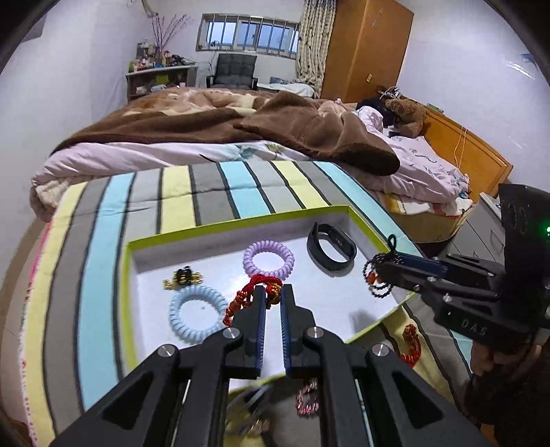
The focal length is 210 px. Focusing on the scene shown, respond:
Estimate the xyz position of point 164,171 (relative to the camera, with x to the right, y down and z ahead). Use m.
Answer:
(-0.183, -0.112, 0.317)

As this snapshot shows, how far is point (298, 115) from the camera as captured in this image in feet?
2.10

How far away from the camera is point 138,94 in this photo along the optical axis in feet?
5.00

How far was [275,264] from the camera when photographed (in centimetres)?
22.8

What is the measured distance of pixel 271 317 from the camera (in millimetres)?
186

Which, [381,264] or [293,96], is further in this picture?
[293,96]

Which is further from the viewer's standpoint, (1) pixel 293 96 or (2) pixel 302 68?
(2) pixel 302 68

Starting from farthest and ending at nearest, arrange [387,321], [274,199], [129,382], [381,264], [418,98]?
1. [418,98]
2. [274,199]
3. [387,321]
4. [381,264]
5. [129,382]

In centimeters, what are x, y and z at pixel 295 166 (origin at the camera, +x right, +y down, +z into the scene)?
(4.8, -14.3, 40.9)

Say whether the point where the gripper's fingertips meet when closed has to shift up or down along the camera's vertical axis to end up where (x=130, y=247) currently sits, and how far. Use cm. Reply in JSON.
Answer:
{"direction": "up", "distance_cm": 2.5}

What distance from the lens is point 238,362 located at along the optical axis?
6.4 cm

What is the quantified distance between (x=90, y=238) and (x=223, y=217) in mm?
187

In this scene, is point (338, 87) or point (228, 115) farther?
point (338, 87)

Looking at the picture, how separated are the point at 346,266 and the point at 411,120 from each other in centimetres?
153.8

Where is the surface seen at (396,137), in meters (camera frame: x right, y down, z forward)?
(0.876, -0.703, 1.178)

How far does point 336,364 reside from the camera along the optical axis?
57mm

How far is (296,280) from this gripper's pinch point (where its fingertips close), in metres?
0.09

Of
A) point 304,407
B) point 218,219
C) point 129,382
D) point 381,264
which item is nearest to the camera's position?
point 129,382

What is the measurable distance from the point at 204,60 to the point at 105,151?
229.9 centimetres

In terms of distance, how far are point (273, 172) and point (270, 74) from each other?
7.992ft

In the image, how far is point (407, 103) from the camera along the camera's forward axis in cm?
102.3

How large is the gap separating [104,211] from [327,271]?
1.027ft

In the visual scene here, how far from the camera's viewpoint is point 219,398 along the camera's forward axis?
0.148ft

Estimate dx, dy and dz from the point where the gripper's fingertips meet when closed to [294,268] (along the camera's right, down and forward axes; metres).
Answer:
(0.026, -0.001, 0.099)

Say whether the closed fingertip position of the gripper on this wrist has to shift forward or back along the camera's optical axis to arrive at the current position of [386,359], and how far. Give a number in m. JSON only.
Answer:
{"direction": "back", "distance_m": 0.074}

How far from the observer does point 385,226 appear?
0.32 m

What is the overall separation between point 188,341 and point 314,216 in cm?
20.3
